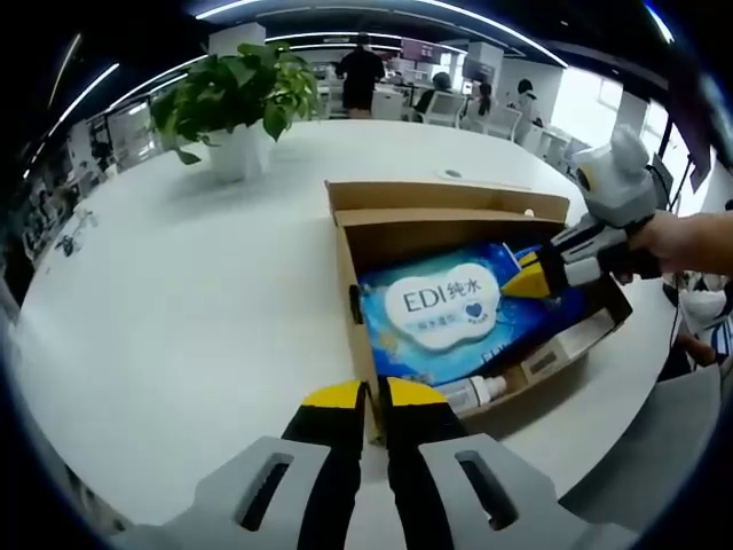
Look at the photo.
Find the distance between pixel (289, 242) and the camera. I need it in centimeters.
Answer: 30.8 centimeters.
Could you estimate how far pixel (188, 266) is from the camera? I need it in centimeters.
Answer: 26.4 centimeters.
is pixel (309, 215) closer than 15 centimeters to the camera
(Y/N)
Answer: N.
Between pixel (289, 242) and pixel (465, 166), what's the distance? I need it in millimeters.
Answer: 500 millimeters.
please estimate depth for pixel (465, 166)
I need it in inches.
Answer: 22.3 inches.
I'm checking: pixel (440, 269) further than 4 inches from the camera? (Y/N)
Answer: Y.
